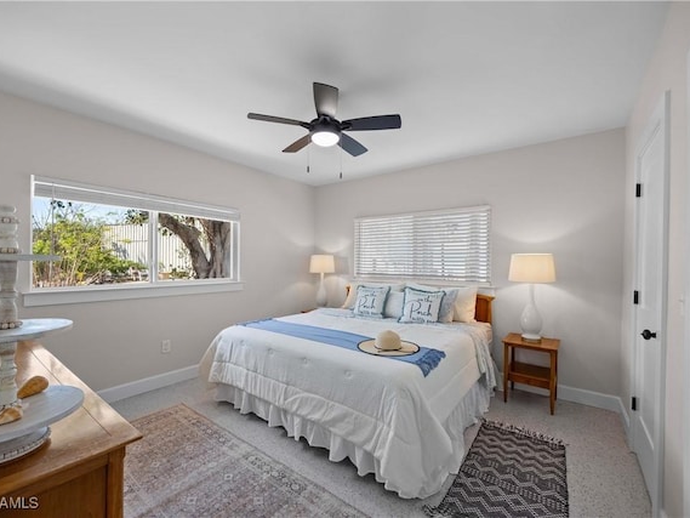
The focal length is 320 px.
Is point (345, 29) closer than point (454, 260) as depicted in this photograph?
Yes

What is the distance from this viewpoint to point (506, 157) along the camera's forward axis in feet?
11.3

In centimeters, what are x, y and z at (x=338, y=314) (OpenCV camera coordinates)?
(-7, 64, 363)

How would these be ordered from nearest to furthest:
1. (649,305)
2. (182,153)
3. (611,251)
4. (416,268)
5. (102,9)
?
(102,9) → (649,305) → (611,251) → (182,153) → (416,268)

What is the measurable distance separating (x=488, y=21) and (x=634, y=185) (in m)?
1.72

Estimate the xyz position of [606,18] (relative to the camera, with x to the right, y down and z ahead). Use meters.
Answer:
(1.35, -1.24, 1.65)

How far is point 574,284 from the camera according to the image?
3.07m

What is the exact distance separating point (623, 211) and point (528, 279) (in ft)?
3.37

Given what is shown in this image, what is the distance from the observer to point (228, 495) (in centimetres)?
181

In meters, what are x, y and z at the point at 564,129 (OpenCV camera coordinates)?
(2.03, -1.20, 2.94)

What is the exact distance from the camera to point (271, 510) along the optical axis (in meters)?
1.72

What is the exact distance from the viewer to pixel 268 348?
2480 millimetres

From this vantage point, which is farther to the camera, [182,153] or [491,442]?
[182,153]

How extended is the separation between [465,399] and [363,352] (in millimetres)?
990

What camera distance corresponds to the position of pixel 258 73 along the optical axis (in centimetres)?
211

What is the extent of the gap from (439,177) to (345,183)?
4.80ft

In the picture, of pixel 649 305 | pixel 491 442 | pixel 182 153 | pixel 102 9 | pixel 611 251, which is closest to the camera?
pixel 102 9

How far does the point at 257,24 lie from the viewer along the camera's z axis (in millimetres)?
1694

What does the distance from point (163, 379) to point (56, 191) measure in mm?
1999

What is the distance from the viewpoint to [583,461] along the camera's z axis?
84.3 inches

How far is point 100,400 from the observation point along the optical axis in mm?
1162

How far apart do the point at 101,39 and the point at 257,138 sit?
4.80 feet

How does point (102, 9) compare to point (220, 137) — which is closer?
point (102, 9)
